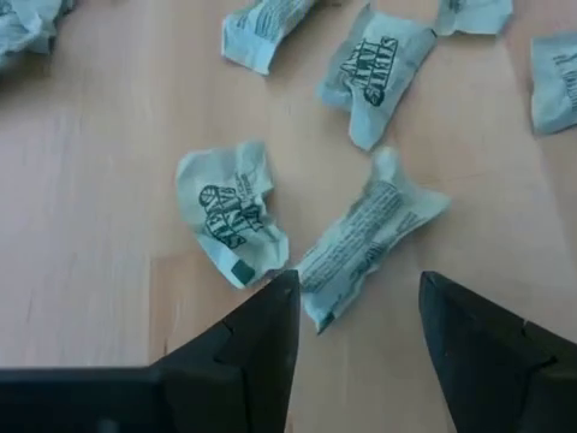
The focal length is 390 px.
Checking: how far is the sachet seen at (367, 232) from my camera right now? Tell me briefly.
It's 4.5 inches away.
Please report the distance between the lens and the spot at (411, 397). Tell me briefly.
It's about 4.2 inches away.
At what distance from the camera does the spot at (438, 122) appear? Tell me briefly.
Depth: 5.1 inches.
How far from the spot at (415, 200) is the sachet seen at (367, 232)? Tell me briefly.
approx 0.8 inches
